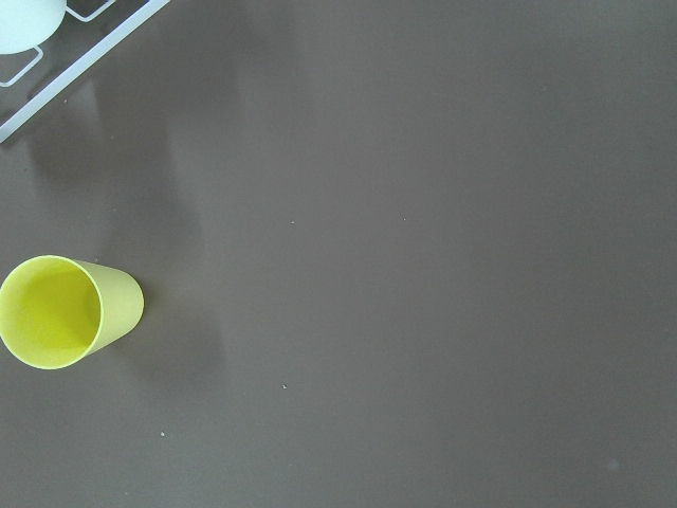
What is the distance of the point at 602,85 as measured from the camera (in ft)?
1.27

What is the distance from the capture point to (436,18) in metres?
0.40

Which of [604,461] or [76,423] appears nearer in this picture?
[604,461]

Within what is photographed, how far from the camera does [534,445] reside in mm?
386

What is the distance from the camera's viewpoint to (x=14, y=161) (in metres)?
0.42

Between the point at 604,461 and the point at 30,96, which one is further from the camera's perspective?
the point at 30,96

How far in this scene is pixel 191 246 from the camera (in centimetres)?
40.6

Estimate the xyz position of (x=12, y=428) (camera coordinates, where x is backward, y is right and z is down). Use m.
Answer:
(-0.414, -0.277, 0.145)

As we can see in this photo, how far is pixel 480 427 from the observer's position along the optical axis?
0.39 metres

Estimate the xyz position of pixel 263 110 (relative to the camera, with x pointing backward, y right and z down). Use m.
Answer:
(-0.404, -0.062, -0.120)

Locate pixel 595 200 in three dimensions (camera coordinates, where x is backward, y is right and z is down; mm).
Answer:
(-386, 201, -44)

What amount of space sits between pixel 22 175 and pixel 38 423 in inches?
8.29

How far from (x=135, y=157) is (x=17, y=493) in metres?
0.30

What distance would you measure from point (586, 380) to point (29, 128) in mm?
502

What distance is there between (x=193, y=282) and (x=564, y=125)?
32.4cm

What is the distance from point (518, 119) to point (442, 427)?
252mm

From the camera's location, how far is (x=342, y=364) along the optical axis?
1.301 ft

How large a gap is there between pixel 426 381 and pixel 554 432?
0.349 ft

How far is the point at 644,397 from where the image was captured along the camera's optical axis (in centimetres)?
38.1

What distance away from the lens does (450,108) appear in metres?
0.39
